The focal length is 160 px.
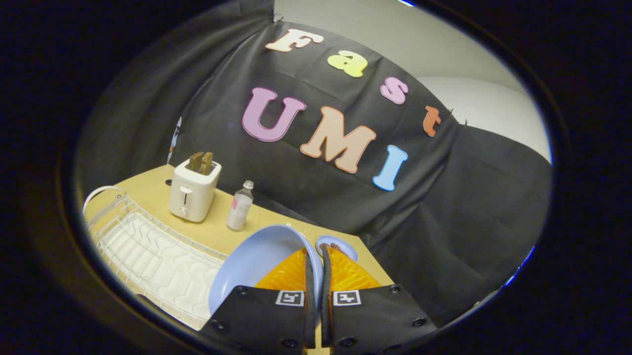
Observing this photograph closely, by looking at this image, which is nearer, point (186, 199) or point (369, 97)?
point (186, 199)

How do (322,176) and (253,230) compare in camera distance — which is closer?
(253,230)

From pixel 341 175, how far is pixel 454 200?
2.816 feet

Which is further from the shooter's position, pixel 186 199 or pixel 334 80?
pixel 334 80

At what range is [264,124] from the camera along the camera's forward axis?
30.45 inches

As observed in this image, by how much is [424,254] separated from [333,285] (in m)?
1.14

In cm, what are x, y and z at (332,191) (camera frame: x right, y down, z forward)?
(8.1, 4.6, 93.1)

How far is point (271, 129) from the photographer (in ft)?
2.58

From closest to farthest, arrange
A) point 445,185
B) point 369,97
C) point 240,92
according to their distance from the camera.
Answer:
1. point 240,92
2. point 369,97
3. point 445,185

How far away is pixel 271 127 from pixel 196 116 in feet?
1.64

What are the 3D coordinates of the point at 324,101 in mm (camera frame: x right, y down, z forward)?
(34, -530, 791)

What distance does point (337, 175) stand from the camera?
91.2 cm

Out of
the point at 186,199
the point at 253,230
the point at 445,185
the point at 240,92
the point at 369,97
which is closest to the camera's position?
the point at 186,199

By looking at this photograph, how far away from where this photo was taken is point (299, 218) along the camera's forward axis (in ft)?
3.12

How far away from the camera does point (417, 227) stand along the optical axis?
39.18 inches

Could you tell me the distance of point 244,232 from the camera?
51.7 cm

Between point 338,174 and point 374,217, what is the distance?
15.64 inches

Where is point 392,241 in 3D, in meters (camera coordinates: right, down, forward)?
(0.590, 0.526, 1.113)

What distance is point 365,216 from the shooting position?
38.16 inches

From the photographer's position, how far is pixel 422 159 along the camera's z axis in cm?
100.6

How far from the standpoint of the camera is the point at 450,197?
879 mm

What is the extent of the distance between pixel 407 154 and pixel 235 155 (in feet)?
3.52

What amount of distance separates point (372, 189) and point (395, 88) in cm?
82.7
